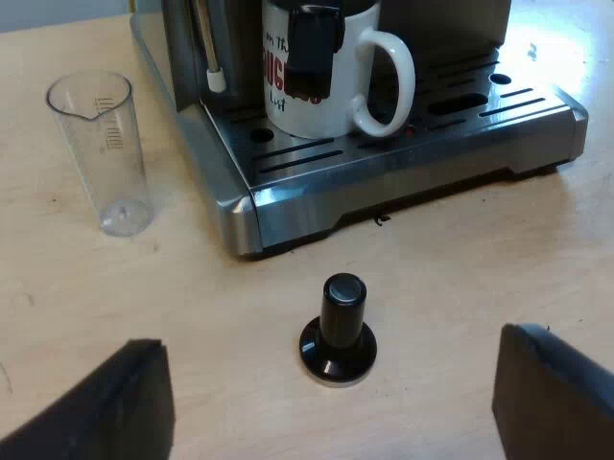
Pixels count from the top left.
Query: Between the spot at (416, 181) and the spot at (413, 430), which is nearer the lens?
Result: the spot at (413, 430)
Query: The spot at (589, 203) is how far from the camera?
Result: approx. 48.7 centimeters
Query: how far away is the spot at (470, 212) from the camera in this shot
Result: approx. 47.2 centimeters
